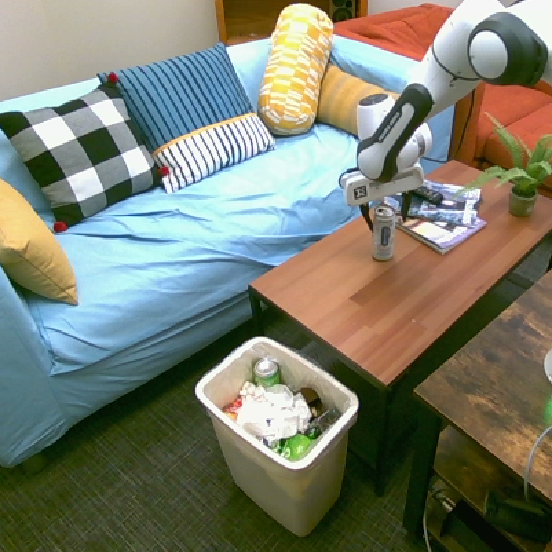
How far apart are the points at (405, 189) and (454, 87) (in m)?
0.410
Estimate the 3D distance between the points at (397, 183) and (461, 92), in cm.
38.2
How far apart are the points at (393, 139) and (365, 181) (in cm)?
24.9
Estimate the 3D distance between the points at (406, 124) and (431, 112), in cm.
5.1
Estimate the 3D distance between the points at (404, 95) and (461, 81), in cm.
10.5
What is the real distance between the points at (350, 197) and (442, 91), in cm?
41.0
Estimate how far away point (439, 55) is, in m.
0.919
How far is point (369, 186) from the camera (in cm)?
128.4
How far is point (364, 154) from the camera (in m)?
1.092
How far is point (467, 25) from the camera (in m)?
0.857
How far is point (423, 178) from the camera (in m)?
1.309
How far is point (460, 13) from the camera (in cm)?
86.8
